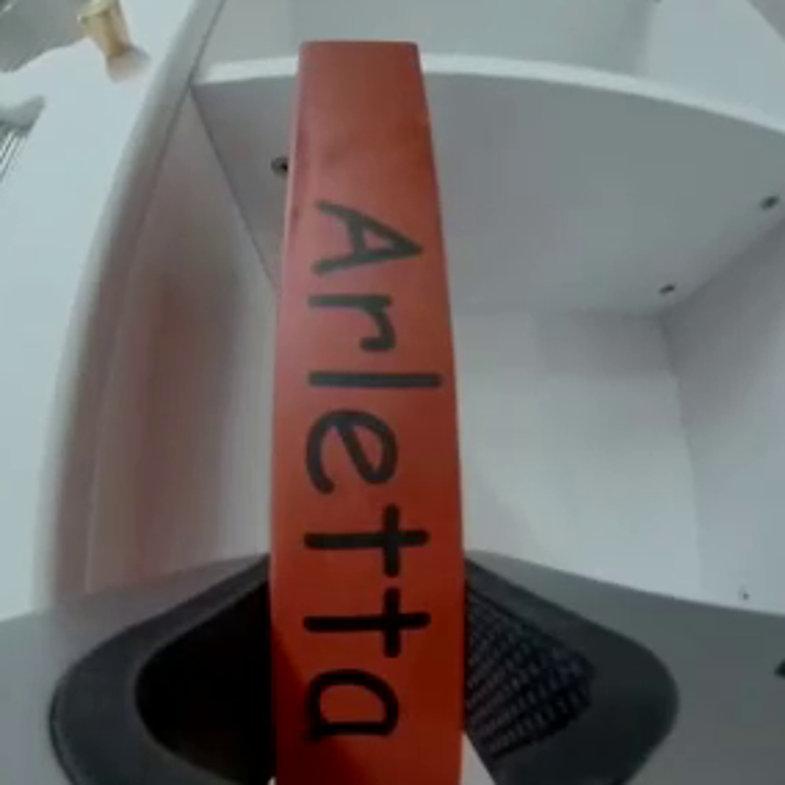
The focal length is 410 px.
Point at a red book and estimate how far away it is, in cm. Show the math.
Position in the image: (360, 357)
Endpoints: (272, 515), (460, 515)
Span in the image = 460 - 272 = 188 px
Actual span ≈ 4.5 cm
Depth = focal length × actual span / span in the image = 410 × 4.5 / 188 = 9.8 cm
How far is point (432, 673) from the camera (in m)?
0.086
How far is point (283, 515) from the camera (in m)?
0.094
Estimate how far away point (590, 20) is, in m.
0.357
